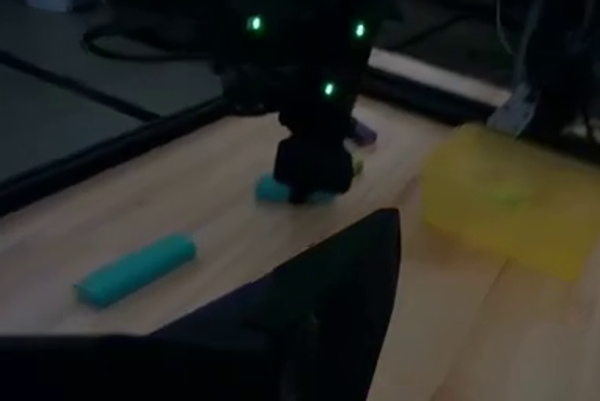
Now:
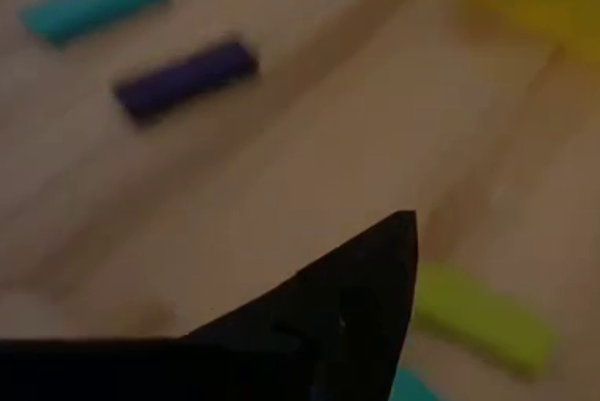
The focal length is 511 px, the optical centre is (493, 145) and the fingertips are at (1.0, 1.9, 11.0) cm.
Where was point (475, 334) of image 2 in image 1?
out of view
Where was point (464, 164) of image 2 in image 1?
[443, 370]
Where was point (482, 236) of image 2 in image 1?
out of view
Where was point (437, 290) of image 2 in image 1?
out of view
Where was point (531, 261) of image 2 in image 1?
out of view
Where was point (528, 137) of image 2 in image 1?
[492, 339]
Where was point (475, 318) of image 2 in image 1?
out of view
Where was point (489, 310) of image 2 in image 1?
out of view
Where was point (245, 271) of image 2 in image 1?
out of view
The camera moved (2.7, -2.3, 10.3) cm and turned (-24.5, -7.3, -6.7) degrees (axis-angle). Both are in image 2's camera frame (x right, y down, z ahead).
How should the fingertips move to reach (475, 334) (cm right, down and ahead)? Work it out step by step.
Match in image 1: out of view, so can't triangulate
Depth ~ 24.7 cm
Right of the camera = (x - centre x) * depth / focal length = (475 - 493) * 24.7 / 511 = -0.9 cm
Down from the camera = (y - centre y) * depth / focal length = (334 - 145) * 24.7 / 511 = 9.1 cm
Offset = (right, down, depth) - fingertips = (-0.9, 9.1, 24.7) - (1.0, 1.9, 11.0) = (-1.9, 7.2, 13.7) cm
Between the fingers? no
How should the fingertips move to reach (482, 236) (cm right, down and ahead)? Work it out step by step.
Match in image 1: out of view, so can't triangulate
Depth ~ 28.8 cm
Right of the camera = (x - centre x) * depth / focal length = (482 - 493) * 28.8 / 511 = -0.6 cm
Down from the camera = (y - centre y) * depth / focal length = (236 - 145) * 28.8 / 511 = 5.1 cm
Offset = (right, down, depth) - fingertips = (-0.6, 5.1, 28.8) - (1.0, 1.9, 11.0) = (-1.6, 3.2, 17.8) cm
Between the fingers? no
